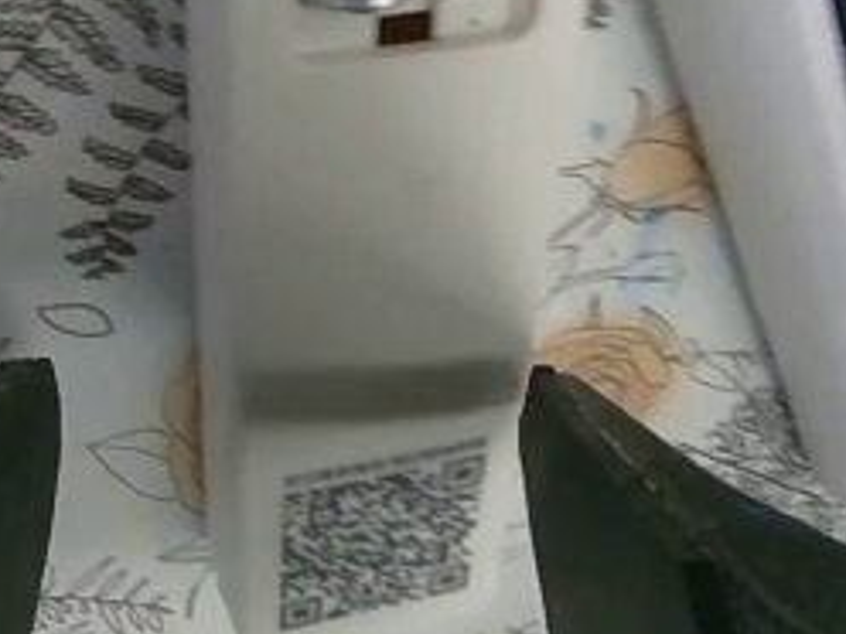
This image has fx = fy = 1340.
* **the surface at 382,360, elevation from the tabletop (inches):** 0.9
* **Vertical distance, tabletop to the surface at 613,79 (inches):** 0.0
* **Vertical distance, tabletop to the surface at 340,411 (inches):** 0.9
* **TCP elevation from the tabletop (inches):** 0.7
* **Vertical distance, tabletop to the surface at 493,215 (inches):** 0.8
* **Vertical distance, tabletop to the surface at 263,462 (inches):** 0.9
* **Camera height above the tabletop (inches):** 4.8
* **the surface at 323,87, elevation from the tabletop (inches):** 0.8
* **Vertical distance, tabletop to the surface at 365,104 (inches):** 0.8
